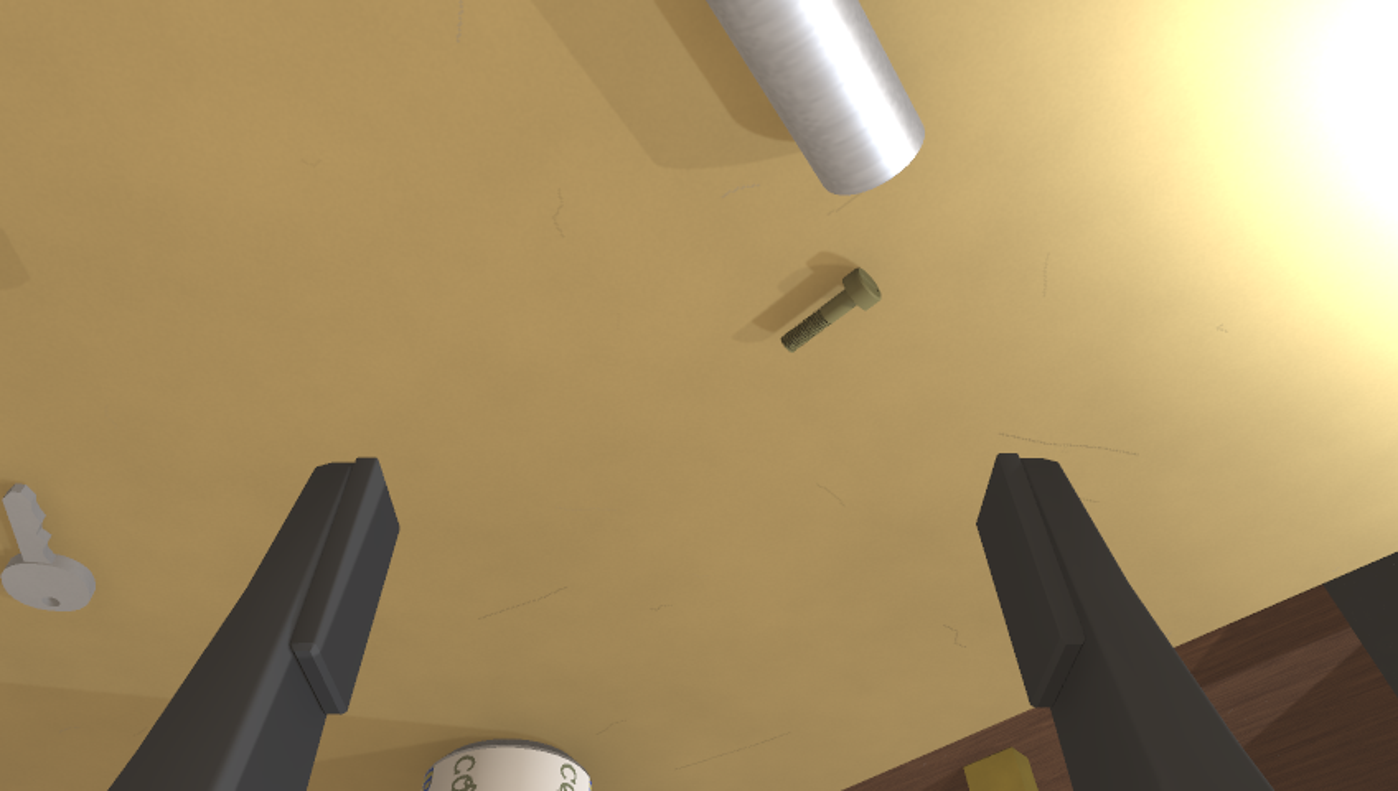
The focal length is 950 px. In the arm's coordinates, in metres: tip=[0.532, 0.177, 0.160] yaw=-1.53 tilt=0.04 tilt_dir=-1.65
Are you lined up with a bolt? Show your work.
Bolt: pixel (835, 308)
Going straight down, the gripper lands at: (668, 163)
Error right in the image ≈ 0.031 m
Error up in the image ≈ -0.029 m
Image right, in the arm's axes = (cos(yaw), sin(yaw)) = (cos(-1.53), sin(-1.53)) = (0.041, -0.999)
Image up, in the arm's axes = (-sin(yaw), cos(yaw)) = (0.999, 0.041)
Move = error right × image right + error up × image up = 0.031 × (0.041, -0.999) + (-0.029) × (0.999, 0.041) = (-0.028, -0.032) m
Goal = tip + move = (0.532, 0.177) + (-0.028, -0.032) = (0.504, 0.145) m
Distance to move = √((-0.028)² + (-0.032)²) = 0.043 m
Lined up (within 0.02 m)? 0.043 ≥ 0.02, so no
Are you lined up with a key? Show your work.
Key: pixel (38, 562)
Going straight down, the gripper lands at: (668, 163)
Error right in the image ≈ -0.148 m
Error up in the image ≈ -0.097 m
Image right, in the arm's axes = (cos(yaw), sin(yaw)) = (cos(-1.53), sin(-1.53)) = (0.041, -0.999)
Image up, in the arm's axes = (-sin(yaw), cos(yaw)) = (0.999, 0.041)
Move = error right × image right + error up × image up = -0.148 × (0.041, -0.999) + (-0.097) × (0.999, 0.041) = (-0.103, 0.144) m
Goal = tip + move = (0.532, 0.177) + (-0.103, 0.144) = (0.429, 0.321) m
Distance to move = √((-0.103)² + 0.144²) = 0.177 m
Lined up (within 0.02 m)? 0.177 ≥ 0.02, so no
